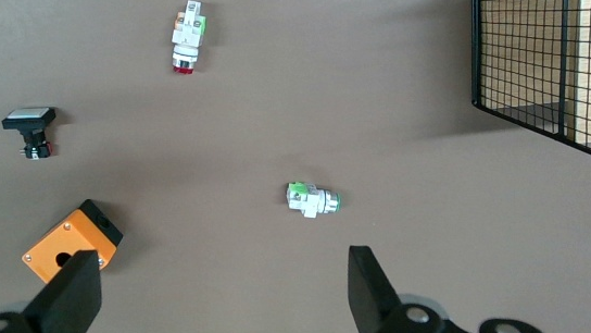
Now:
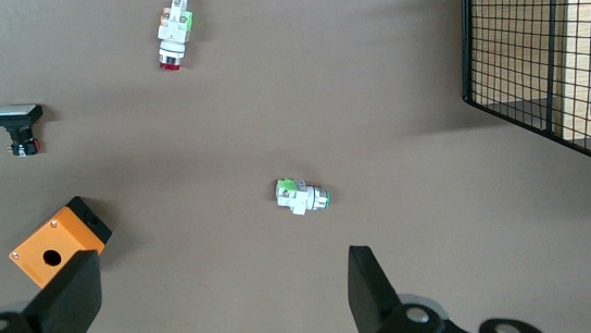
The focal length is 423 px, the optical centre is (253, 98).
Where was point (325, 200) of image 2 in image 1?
[336, 204]
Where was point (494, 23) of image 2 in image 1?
[505, 28]
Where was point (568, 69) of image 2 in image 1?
[581, 73]
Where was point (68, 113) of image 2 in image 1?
[82, 116]
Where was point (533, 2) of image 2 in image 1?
[545, 8]
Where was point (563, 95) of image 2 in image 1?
[575, 99]
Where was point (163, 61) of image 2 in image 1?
[177, 65]
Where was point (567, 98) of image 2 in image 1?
[580, 102]
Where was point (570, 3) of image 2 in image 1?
[583, 9]
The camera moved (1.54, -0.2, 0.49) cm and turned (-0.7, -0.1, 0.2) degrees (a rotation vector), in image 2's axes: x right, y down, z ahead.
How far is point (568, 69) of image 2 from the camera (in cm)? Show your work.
Match in image 1: (581, 73)
Lens distortion: small
Without the rotation = (581, 73) rotated by (0.7, 0.1, -0.2) degrees = (582, 67)
Disparity in x = 582 - 568 = 14 px
Pixels from centre = 582 - 253 = 329 px
Depth = (focal length · move right - pixels from centre · move ahead) / disparity = (423 · 1.54 - 329 · 0.49) / 14 = (651.42 - 161.21) / 14 = 490.21 / 14 = 35.0 cm
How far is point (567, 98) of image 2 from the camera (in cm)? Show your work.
Match in image 1: (580, 102)
Lens distortion: small
Without the rotation = (580, 102) rotated by (0.7, 0.1, -0.2) degrees = (581, 96)
Disparity in x = 581 - 567 = 14 px
Pixels from centre = 581 - 253 = 328 px
Depth = (focal length · move right - pixels from centre · move ahead) / disparity = (423 · 1.54 - 328 · 0.49) / 14 = (651.42 - 160.72) / 14 = 490.7 / 14 = 35.0 cm
